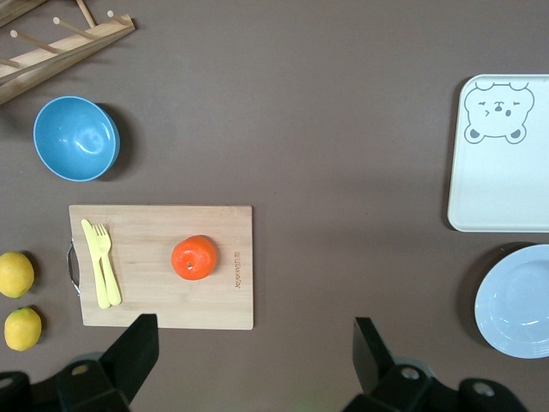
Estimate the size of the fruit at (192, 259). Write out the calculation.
Real size ~ 7.4 cm
Opposite edges: (174, 268), (215, 248)
Size in the image = sqrt((215 - 174)**2 + (268 - 248)**2) = 46 px
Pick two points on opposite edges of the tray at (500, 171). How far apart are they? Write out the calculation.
Real size ~ 26.6 cm
Opposite edges: (498, 75), (498, 231)
Size in the image = 231 - 75 = 156 px
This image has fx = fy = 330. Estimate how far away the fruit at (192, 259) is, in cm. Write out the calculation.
Depth = focal length * real size / size in the image = 330 * 7.4 / 46 = 53.1 cm
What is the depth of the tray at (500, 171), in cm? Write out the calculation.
Depth = focal length * real size / size in the image = 330 * 26.6 / 156 = 56.3 cm
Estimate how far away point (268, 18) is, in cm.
53.5
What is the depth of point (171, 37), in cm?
54.3
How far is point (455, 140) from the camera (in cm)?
56.3
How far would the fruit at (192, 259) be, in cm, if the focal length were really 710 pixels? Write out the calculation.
Depth = focal length * real size / size in the image = 710 * 7.4 / 46 = 114.2 cm
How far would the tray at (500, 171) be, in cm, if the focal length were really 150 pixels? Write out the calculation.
Depth = focal length * real size / size in the image = 150 * 26.6 / 156 = 25.6 cm
